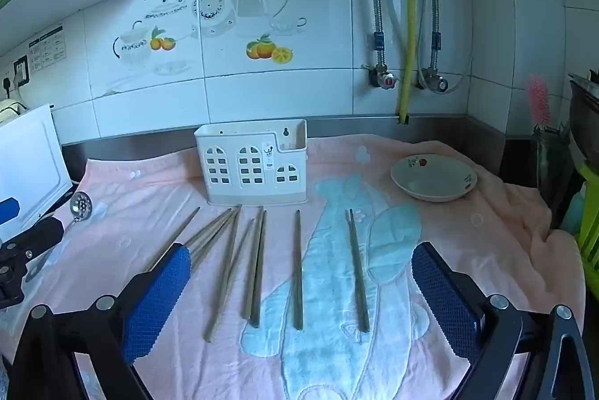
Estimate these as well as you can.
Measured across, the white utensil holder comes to 18.8 centimeters.
